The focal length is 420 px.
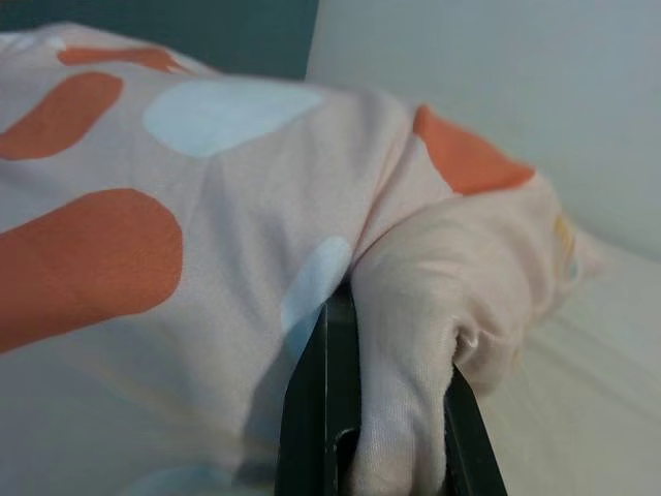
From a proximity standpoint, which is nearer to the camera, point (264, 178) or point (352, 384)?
point (352, 384)

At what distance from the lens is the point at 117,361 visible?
9.0cm

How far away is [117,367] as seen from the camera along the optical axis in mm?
90

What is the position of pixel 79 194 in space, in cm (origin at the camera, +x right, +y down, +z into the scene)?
(-6.6, -1.2, 10.9)

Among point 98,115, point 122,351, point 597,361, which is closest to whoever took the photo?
point 122,351

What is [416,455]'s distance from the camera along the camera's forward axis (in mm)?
62

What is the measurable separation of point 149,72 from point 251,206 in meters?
0.07

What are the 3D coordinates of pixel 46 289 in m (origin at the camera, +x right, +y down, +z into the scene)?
(-0.065, 0.011, 0.094)

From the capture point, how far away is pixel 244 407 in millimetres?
85

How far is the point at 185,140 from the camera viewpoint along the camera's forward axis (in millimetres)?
117

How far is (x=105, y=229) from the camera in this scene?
102mm

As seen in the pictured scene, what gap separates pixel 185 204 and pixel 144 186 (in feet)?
0.04

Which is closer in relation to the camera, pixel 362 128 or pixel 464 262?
pixel 464 262

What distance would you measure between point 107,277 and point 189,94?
0.06 metres

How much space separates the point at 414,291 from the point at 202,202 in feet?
0.20

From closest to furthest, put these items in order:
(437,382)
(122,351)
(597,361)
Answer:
1. (437,382)
2. (122,351)
3. (597,361)

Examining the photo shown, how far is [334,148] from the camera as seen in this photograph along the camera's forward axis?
0.397ft

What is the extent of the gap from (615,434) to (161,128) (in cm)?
46.3

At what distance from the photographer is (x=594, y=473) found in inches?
13.69

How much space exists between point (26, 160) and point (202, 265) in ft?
0.22

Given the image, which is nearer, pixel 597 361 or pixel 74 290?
pixel 74 290

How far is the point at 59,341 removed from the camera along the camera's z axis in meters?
0.09

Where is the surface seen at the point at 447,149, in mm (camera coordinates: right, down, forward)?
(38, -30, 133)
